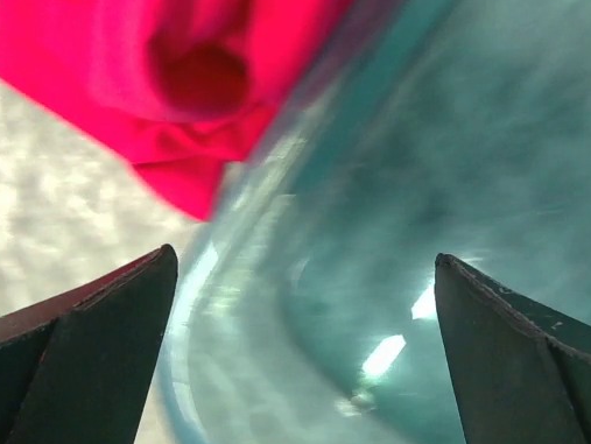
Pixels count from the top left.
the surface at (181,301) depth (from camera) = 278 mm
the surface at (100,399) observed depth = 103 mm
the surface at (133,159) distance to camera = 234 mm
